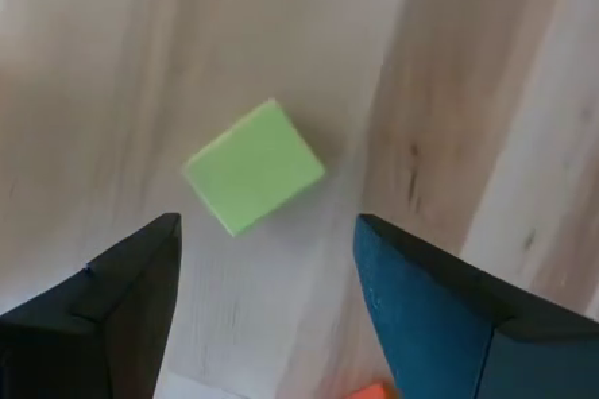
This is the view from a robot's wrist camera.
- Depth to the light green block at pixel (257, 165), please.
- Looks like 5.3 in.
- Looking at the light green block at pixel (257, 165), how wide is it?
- Roughly 1.4 in.
